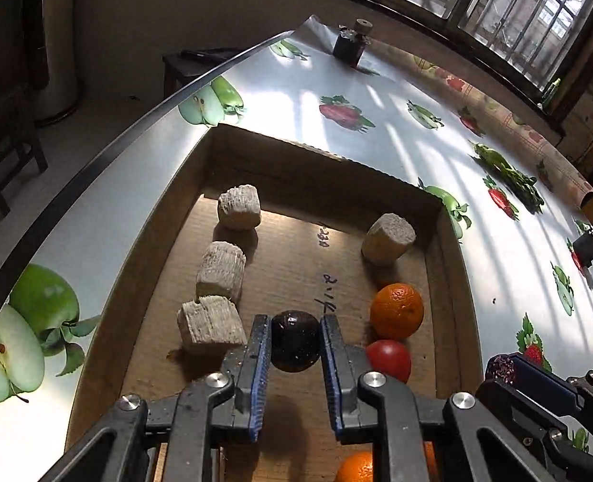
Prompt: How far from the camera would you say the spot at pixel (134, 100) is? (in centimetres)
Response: 142.5 centimetres

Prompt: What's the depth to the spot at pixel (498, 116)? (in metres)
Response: 0.522 metres

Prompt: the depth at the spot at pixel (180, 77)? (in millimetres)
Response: 859 millimetres

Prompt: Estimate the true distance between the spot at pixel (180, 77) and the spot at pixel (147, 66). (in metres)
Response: 0.653 metres

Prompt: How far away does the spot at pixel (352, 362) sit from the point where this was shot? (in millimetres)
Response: 86 millimetres

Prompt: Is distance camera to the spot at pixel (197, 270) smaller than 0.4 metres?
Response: Yep

